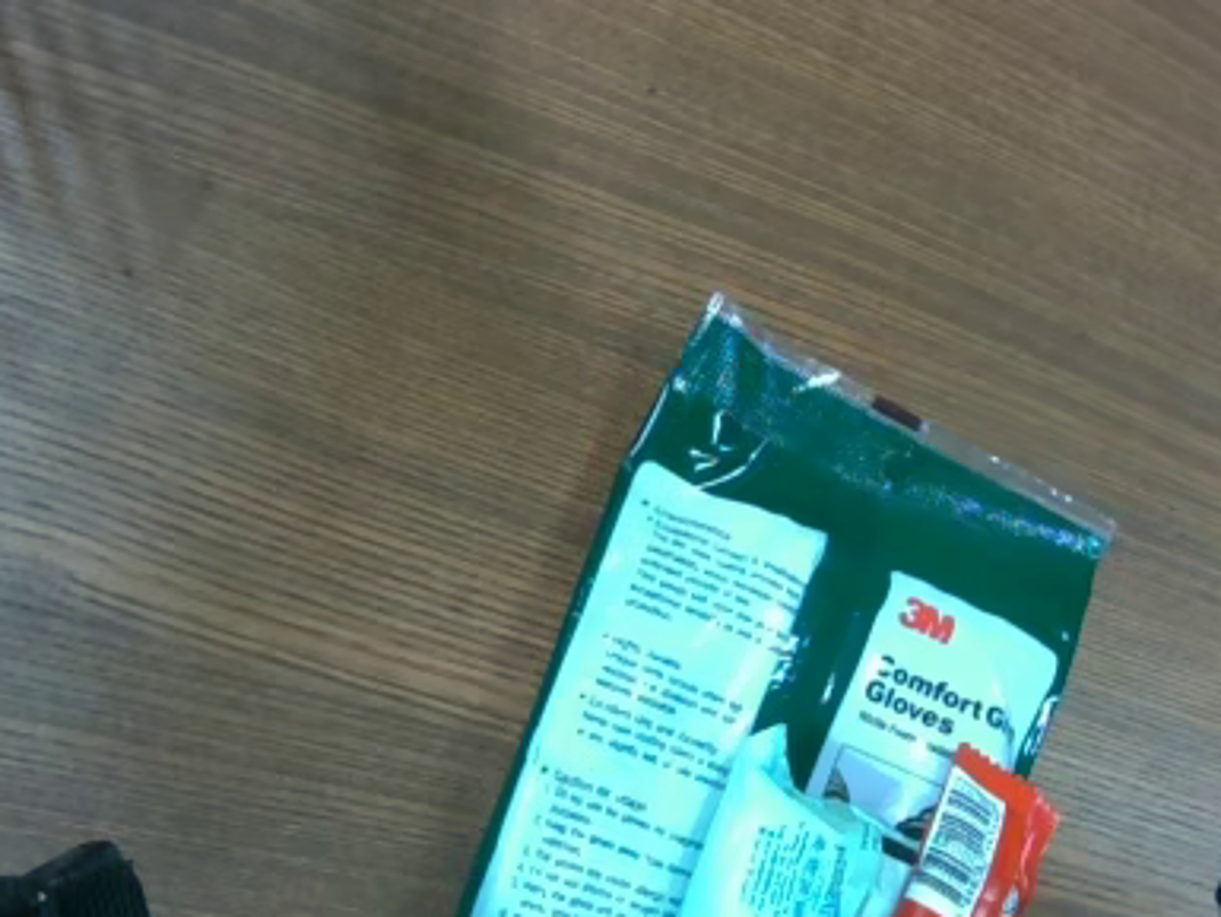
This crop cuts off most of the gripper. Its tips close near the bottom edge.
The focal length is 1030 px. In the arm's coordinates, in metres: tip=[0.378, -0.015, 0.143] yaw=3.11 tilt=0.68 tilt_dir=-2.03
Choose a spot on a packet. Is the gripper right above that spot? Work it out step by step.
Packet: at (832, 566)
Going straight down, the gripper lands at: (467, 777)
Error right in the picture ≈ 0.087 m
Error up in the picture ≈ 0.052 m
Picture right, in the arm's axes = (cos(yaw), sin(yaw)) = (cos(3.11), sin(3.11)) = (-1.000, 0.032)
Picture up, in the arm's axes = (-sin(yaw), cos(yaw)) = (-0.032, -1.000)
Move = error right * picture right + error up * picture up = 0.087 * (-1.000, 0.032) + 0.052 * (-0.032, -1.000) = (-0.089, -0.049) m
Goal = tip + move = (0.378, -0.015) + (-0.089, -0.049) = (0.289, -0.064) m
Length of the move = sqrt((-0.089)^2 + (-0.049)^2) = 0.102 m
Lined up (within 0.02 m)? 0.102 >= 0.02, so no
